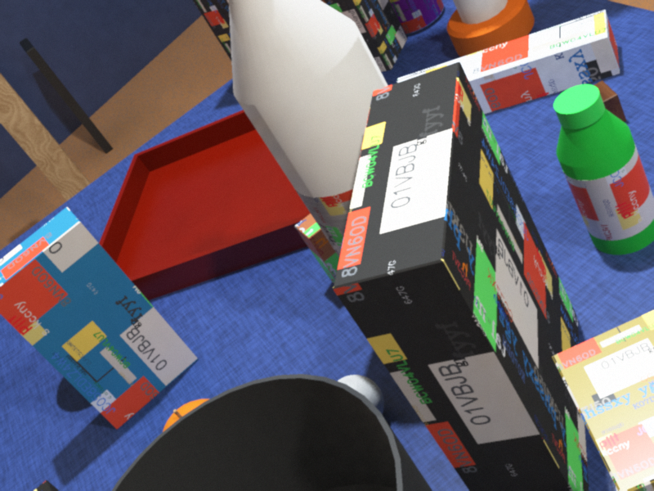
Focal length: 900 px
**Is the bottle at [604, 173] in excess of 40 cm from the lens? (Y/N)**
Y

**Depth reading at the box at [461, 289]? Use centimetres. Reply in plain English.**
From the lens, the box at [461, 289] is about 39.7 cm away.

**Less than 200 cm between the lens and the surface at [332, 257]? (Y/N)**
Y

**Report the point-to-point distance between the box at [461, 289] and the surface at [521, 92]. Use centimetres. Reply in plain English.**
The estimated distance from the surface at [521, 92] to the box at [461, 289] is 47.4 cm.

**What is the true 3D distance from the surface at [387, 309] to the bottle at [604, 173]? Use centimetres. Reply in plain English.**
The real-world distance between the surface at [387, 309] and the bottle at [604, 173] is approximately 25.5 cm.

